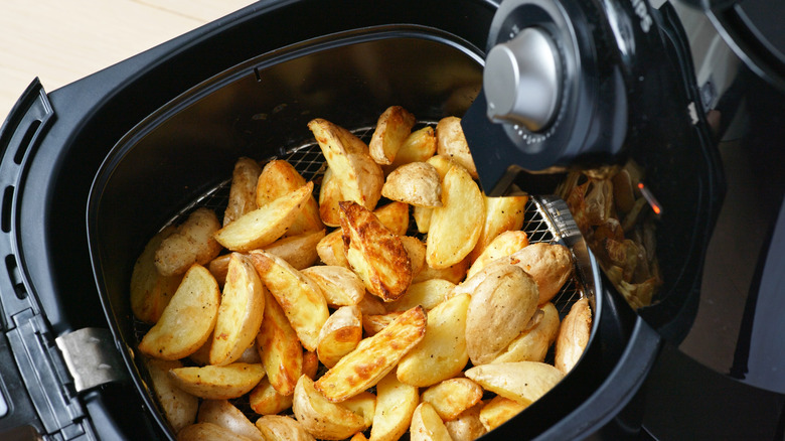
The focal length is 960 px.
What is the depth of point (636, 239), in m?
0.389
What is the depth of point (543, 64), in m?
0.362
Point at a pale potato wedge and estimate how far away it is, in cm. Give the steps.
Location: (373, 357)
Edge pixels: (325, 396), (426, 315)
Span in pixels = sqrt((426 - 325)^2 + (396 - 315)^2) = 129 px
Real span: about 6.4 cm
Distance from the camera = focal length * real span / span in pixels = 960 * 6.4 / 129 = 47.6 cm
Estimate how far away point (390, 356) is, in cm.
46.9
